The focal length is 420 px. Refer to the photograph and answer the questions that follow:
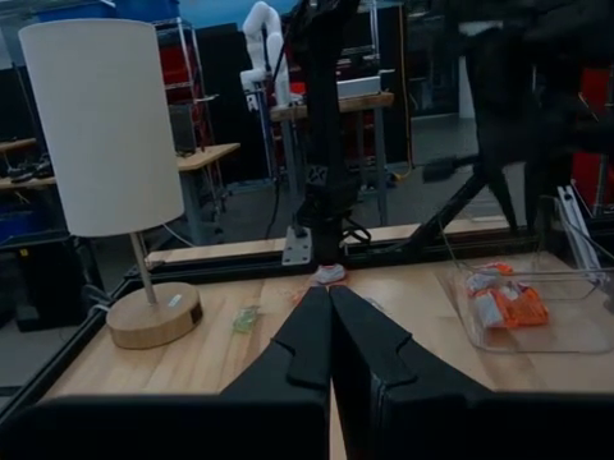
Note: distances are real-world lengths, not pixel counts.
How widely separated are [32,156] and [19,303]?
5.772ft

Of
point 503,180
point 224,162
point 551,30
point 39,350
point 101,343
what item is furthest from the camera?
point 224,162

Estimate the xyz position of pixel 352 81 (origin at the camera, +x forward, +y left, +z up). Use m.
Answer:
(2.772, -0.296, 0.988)

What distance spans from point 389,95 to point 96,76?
7.637 feet

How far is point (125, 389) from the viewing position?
48.2 centimetres

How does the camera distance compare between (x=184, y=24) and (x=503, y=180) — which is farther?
(x=184, y=24)

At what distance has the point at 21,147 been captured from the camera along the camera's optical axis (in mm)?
3398

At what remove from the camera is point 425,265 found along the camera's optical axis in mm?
697

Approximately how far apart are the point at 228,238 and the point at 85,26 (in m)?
2.721

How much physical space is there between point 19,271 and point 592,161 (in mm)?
2697

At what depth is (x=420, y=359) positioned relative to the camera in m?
0.067

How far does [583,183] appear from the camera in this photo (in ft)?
4.812

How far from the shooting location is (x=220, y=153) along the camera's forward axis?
2928 millimetres

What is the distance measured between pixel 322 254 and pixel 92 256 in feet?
6.945

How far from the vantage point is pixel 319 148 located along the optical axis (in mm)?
651

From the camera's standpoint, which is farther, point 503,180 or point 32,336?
point 32,336

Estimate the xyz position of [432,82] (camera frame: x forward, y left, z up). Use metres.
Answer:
(4.539, -1.348, 1.590)

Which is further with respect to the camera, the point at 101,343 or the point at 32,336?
the point at 32,336

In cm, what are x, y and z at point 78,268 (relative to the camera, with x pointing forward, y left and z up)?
(222.9, 127.5, -21.8)

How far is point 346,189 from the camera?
672 millimetres

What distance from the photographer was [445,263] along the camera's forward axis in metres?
0.694

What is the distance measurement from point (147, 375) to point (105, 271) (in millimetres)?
2517

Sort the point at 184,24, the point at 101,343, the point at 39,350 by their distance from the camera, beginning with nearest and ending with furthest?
1. the point at 101,343
2. the point at 39,350
3. the point at 184,24
